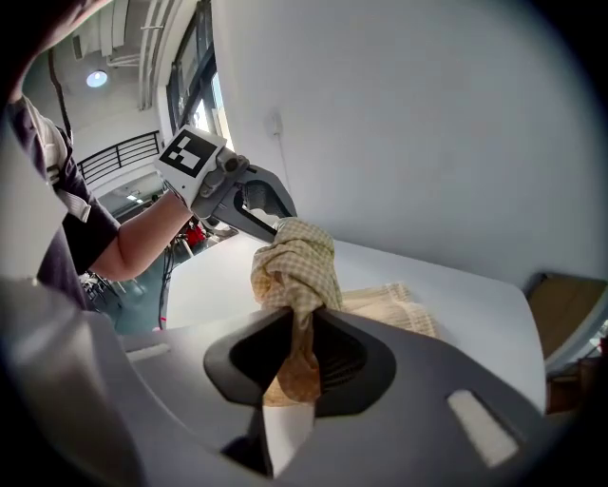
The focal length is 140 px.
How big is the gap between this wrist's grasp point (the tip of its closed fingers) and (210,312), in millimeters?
335

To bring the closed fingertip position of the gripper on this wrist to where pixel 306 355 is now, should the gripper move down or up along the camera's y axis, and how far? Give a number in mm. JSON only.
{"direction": "down", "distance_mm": 34}

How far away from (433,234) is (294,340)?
19.52 inches

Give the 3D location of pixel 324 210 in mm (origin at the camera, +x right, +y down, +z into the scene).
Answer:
(89, -121, 589)

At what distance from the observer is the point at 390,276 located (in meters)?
0.309

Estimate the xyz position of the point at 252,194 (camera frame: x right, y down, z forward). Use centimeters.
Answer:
(-7.5, -6.7, 20.1)

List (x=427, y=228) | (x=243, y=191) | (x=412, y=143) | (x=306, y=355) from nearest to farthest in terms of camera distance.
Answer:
(x=306, y=355) < (x=243, y=191) < (x=412, y=143) < (x=427, y=228)

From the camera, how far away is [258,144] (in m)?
0.643

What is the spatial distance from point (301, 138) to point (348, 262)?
1.611ft

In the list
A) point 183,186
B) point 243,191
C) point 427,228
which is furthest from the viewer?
point 427,228

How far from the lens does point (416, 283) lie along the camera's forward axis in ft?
0.873

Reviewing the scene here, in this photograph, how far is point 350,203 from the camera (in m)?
0.498

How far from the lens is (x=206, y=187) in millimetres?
153

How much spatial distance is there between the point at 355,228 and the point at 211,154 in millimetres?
500

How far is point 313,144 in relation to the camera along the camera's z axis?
47.6cm

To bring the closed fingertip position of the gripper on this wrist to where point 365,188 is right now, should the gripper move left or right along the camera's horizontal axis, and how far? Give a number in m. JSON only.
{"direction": "right", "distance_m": 0.213}

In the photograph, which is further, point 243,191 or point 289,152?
point 289,152

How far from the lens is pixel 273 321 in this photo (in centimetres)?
7.7

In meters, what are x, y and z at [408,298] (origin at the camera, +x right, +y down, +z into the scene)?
(0.205, 0.114, 0.233)

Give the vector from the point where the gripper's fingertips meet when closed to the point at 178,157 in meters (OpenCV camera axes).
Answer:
(-0.135, -0.147, 0.013)

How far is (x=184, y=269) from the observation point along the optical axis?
55.2 centimetres

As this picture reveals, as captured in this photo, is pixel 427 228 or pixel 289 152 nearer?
pixel 427 228

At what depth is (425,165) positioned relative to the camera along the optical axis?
0.298 meters

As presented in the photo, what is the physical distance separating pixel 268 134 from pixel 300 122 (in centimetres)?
19.8

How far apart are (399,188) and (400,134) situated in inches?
6.18

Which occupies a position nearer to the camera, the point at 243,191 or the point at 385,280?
the point at 243,191

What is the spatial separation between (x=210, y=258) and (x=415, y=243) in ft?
2.739
